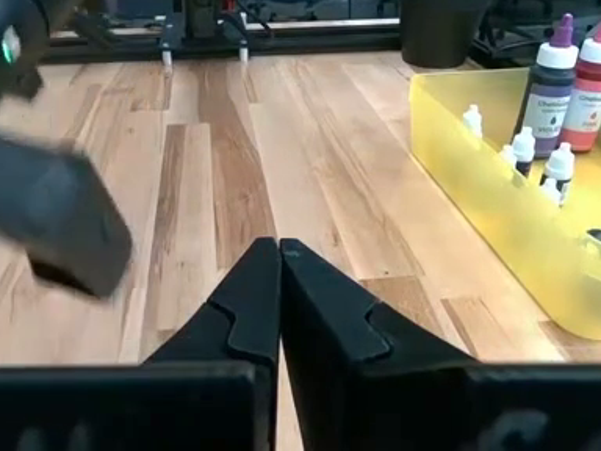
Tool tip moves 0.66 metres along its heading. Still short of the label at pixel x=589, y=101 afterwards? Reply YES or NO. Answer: NO
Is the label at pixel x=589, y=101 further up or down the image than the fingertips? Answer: up
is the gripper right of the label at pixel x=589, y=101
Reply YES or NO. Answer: NO
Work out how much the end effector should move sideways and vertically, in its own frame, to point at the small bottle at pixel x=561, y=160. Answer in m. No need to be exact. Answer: right by 0.23, down by 0.07
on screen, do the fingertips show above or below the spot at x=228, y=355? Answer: above
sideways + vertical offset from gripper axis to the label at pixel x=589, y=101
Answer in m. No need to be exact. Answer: right by 0.29, down by 0.04
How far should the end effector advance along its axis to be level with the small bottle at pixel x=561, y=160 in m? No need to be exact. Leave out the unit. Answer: 0.25
